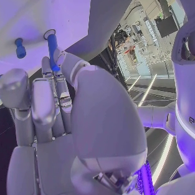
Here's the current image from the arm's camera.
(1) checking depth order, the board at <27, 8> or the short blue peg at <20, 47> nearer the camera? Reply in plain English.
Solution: I'd say the board.
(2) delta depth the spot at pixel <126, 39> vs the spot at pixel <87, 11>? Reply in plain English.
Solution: Roughly 92.8 inches farther from the camera.
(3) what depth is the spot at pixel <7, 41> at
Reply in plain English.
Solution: That's 2.0 inches.
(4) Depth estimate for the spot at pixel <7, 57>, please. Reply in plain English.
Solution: Somewhere near 2.7 inches.
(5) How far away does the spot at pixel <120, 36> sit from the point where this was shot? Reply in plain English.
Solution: Estimated at 93.1 inches.
